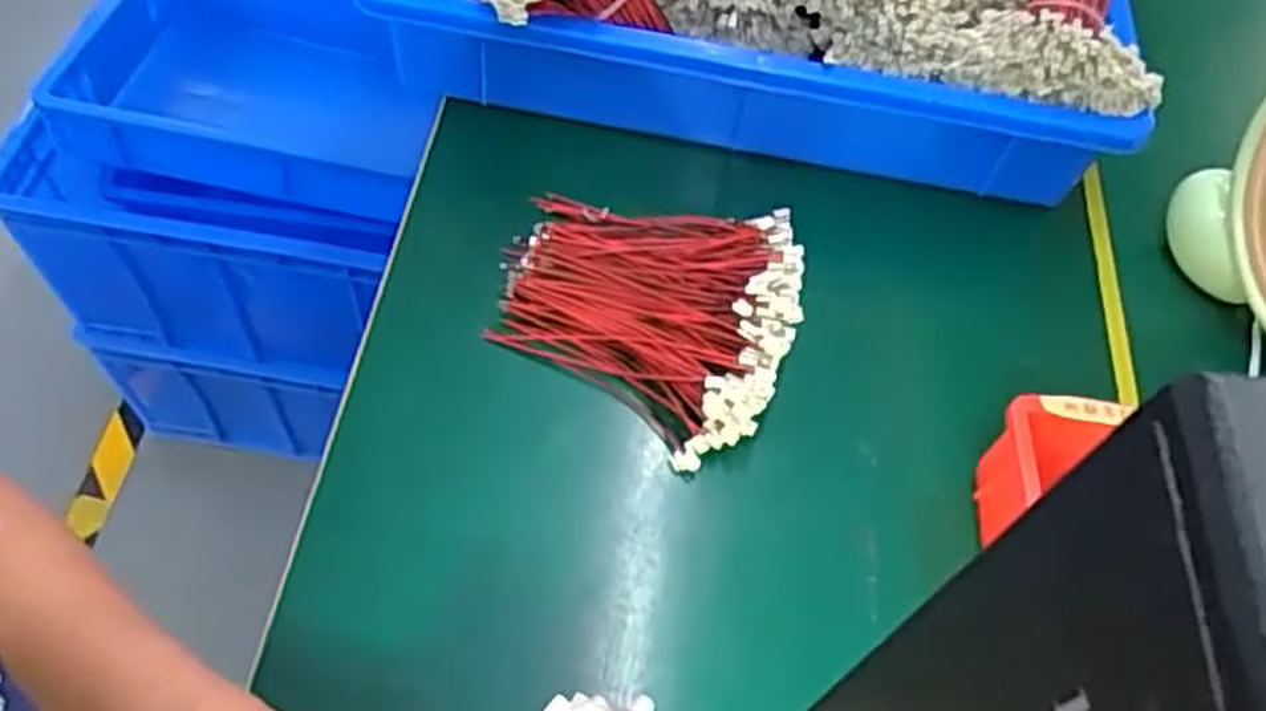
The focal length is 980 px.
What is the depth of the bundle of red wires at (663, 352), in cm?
49.6
